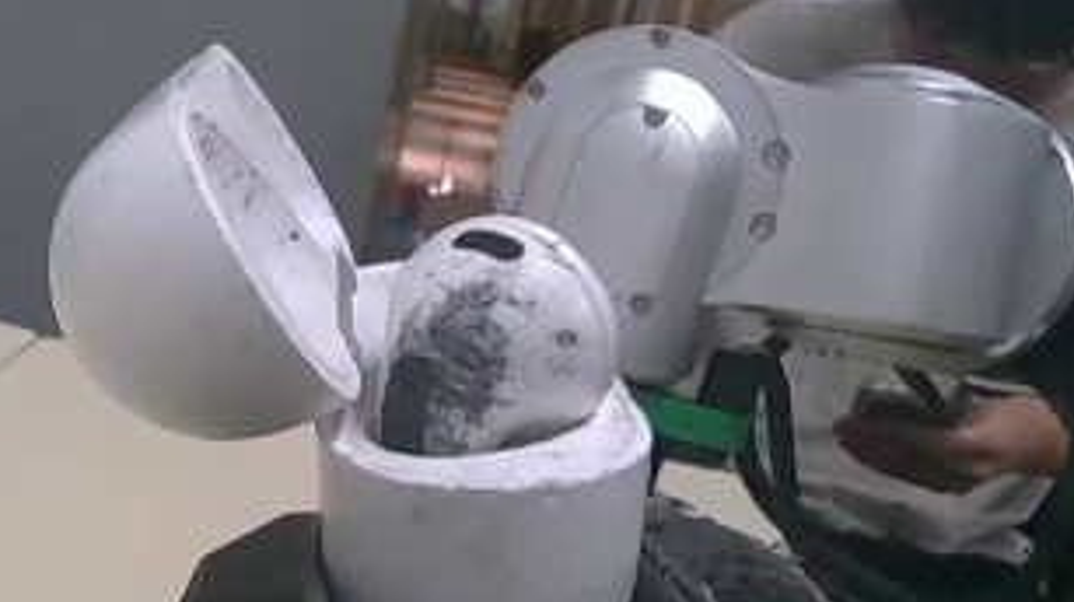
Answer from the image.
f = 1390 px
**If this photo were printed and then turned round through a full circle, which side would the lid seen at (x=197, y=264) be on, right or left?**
Left

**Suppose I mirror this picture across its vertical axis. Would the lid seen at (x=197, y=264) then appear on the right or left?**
Right

